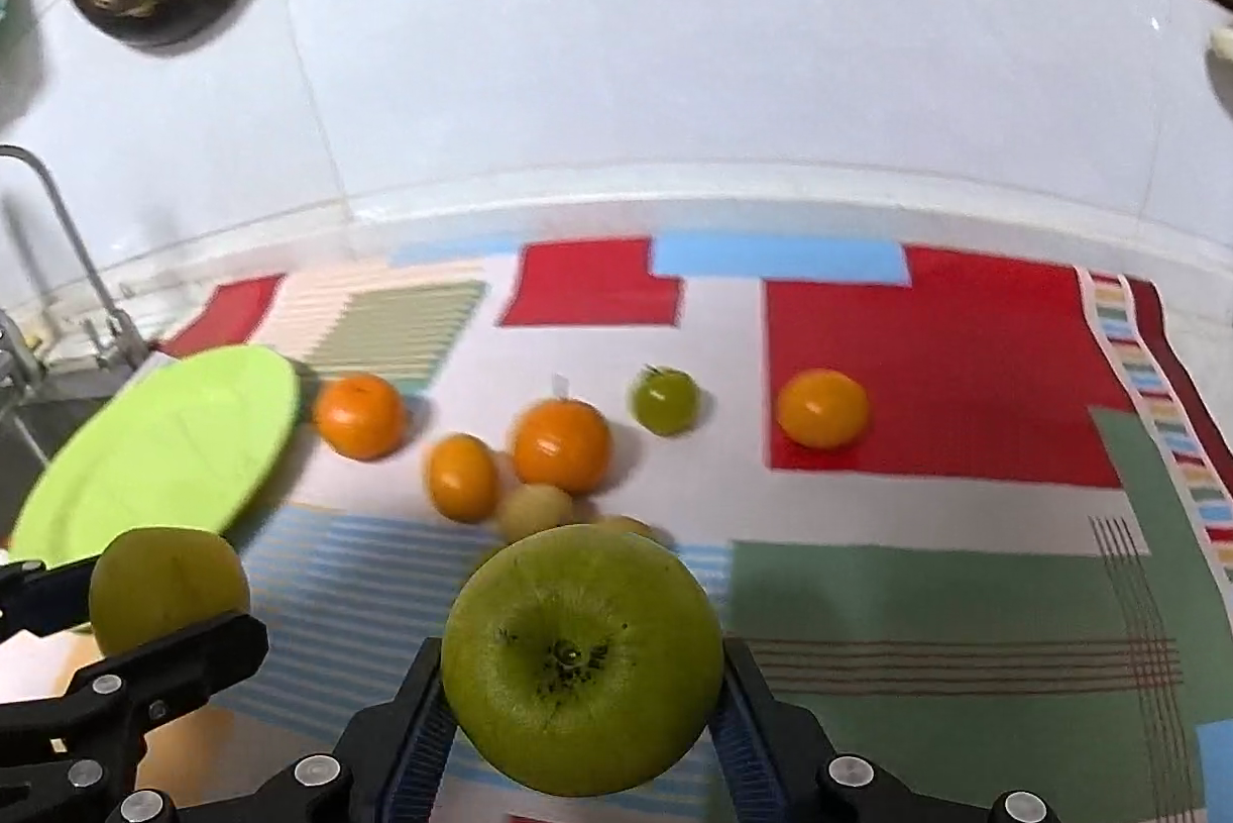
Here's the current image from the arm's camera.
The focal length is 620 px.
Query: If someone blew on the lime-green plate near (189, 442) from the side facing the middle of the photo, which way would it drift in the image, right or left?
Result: left
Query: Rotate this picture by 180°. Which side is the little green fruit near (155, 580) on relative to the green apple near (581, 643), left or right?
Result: right
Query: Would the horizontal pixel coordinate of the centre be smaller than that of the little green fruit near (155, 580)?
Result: no
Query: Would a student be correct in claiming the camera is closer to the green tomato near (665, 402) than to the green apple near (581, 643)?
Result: no
